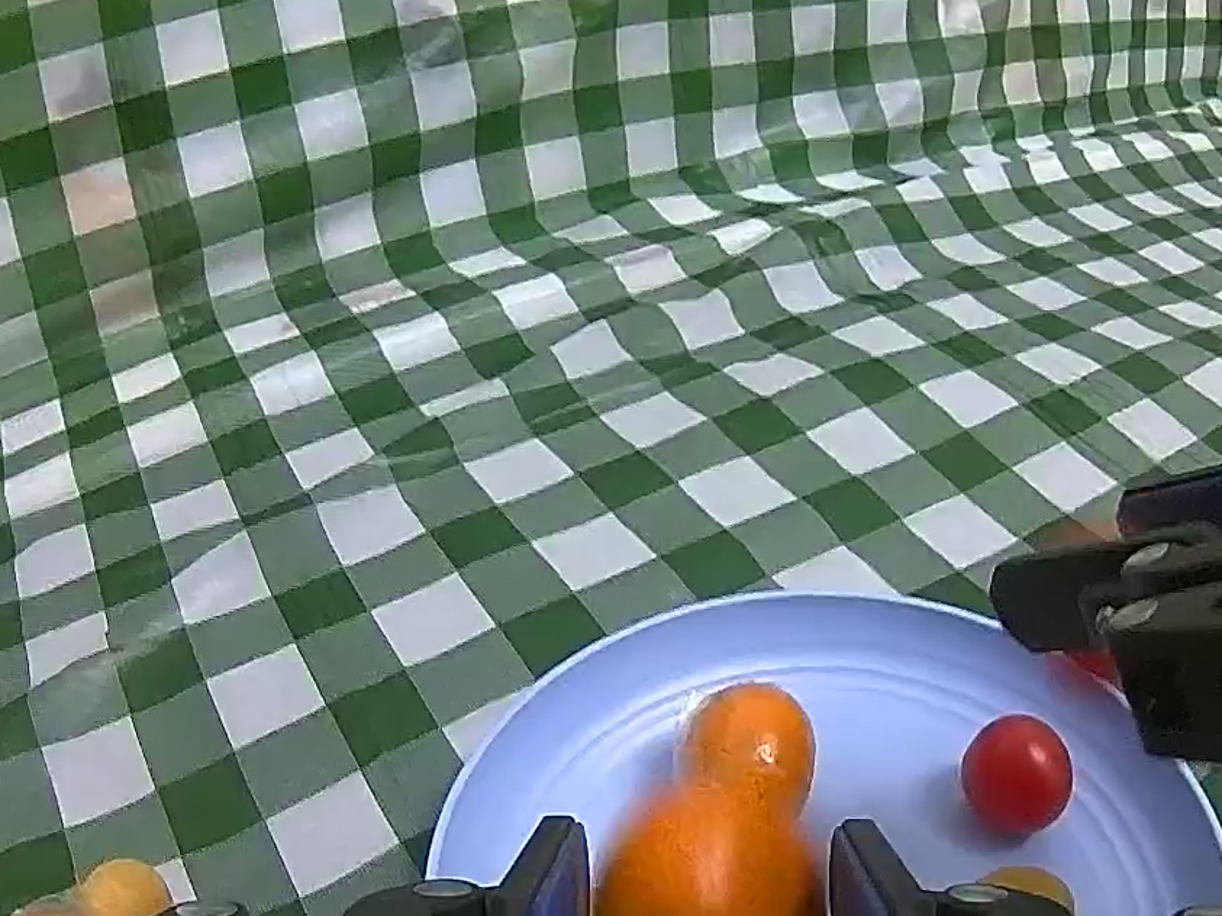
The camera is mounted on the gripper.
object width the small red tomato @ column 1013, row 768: 3.0 cm
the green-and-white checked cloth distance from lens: 48.5 cm
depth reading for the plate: 32.3 cm
